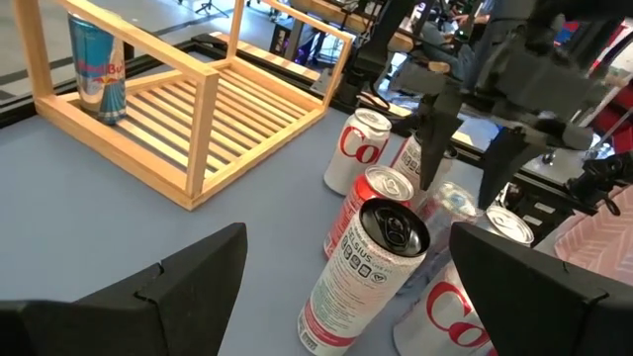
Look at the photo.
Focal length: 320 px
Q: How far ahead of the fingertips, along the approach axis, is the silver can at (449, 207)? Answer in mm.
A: 192 millimetres
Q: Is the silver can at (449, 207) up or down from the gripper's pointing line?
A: down
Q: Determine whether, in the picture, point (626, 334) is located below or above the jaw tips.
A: below
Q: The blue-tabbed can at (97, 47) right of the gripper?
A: no
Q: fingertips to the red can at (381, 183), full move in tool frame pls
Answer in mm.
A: right by 50 millimetres, down by 55 millimetres and forward by 202 millimetres
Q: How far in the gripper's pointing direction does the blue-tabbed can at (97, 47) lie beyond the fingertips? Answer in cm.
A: 28.0 centimetres
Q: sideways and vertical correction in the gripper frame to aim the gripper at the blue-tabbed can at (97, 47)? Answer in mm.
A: left by 255 millimetres and up by 74 millimetres
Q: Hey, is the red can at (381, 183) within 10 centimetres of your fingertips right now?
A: no
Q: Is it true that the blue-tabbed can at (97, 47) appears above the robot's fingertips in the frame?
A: yes
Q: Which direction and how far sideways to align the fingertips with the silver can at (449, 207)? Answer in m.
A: right by 0.118 metres
